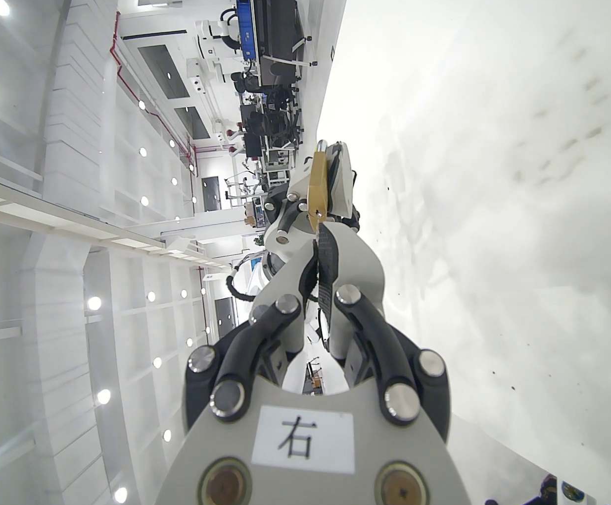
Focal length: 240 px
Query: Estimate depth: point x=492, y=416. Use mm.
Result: 227
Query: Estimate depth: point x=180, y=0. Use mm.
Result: 3462
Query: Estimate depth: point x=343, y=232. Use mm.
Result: 111
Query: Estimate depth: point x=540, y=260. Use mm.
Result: 151
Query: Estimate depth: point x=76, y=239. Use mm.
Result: 3072
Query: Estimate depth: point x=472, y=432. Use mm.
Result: 261
